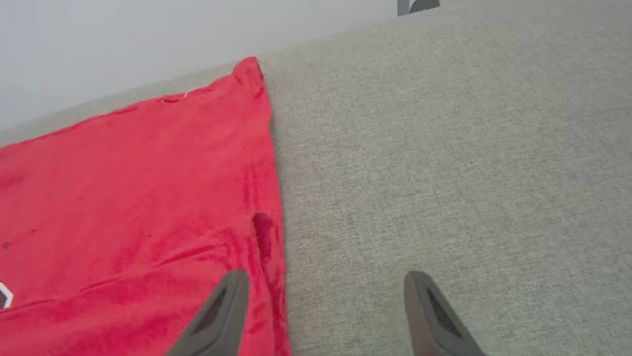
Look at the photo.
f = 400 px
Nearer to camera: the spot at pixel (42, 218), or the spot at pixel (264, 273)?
spot at pixel (264, 273)
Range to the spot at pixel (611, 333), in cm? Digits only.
14.3
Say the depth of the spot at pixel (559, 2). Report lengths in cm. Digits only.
31.5
